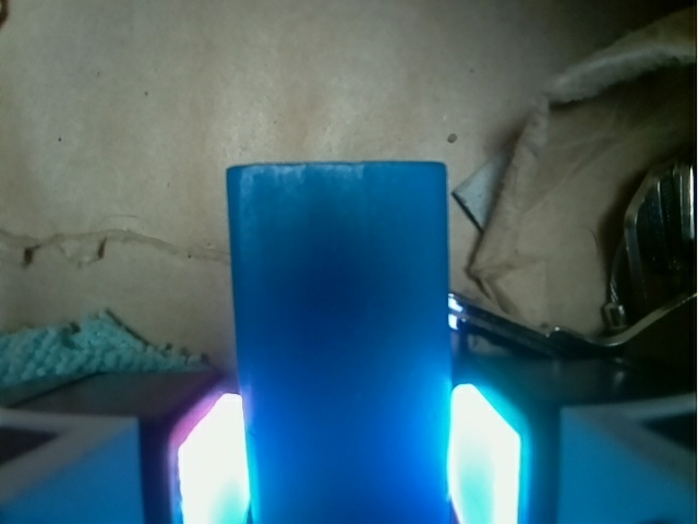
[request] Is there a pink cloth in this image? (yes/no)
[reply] no
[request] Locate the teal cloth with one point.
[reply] column 76, row 347
